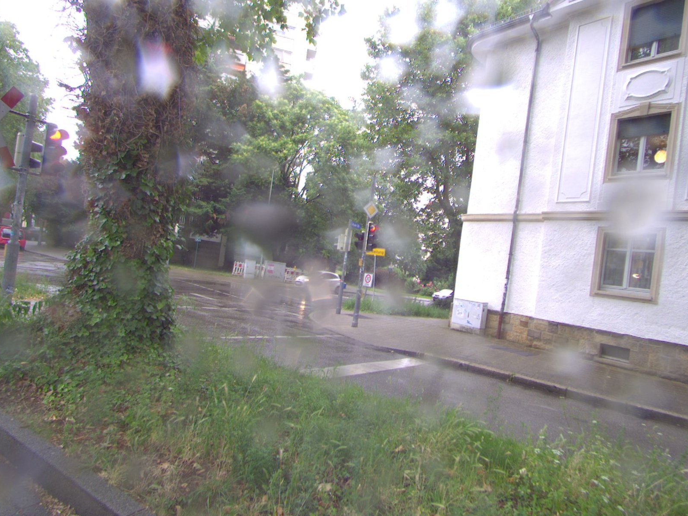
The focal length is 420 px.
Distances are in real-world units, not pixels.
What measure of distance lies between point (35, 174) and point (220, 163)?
27.2 meters

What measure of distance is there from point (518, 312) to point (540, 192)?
11.9 feet

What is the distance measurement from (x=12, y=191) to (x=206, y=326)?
13.2 feet

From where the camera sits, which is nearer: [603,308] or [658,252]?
[658,252]

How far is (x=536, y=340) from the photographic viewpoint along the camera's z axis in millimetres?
12060

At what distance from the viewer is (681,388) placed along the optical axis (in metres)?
8.75

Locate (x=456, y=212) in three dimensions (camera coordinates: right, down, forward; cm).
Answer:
(631, -248, 2371)

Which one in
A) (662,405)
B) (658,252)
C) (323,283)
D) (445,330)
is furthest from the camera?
(323,283)

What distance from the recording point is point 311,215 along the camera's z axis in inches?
1358

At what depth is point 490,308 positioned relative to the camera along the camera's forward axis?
13.7 m

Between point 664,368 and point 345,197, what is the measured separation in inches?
1086

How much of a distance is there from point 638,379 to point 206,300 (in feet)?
41.2

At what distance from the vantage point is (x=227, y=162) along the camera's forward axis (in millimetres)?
35584

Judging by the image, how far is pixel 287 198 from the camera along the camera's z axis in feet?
116

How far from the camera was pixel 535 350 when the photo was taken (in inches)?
464

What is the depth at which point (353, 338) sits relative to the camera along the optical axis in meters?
11.2

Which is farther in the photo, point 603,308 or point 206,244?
point 206,244

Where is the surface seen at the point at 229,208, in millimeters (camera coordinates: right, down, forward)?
(-8697, -3640, 32868)

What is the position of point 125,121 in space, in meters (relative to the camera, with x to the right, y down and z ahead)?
(-2.13, -1.28, 4.28)

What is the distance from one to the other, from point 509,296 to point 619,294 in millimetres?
3230

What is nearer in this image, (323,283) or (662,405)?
(662,405)

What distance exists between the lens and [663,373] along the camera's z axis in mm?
9665

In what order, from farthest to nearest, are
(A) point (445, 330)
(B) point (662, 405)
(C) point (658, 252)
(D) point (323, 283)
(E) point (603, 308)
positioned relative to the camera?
(D) point (323, 283) > (A) point (445, 330) > (E) point (603, 308) > (C) point (658, 252) > (B) point (662, 405)
